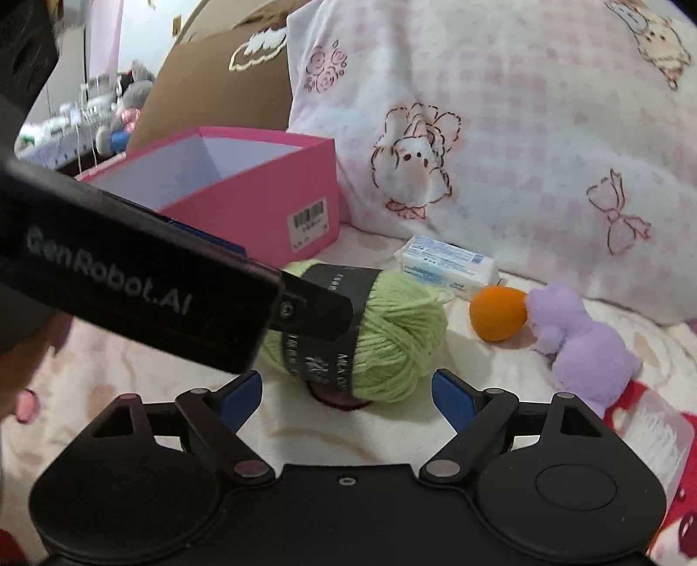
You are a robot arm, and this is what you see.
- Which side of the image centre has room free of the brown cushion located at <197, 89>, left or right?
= right
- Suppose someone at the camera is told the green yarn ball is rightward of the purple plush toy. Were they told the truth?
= no
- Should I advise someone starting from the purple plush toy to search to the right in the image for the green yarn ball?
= no
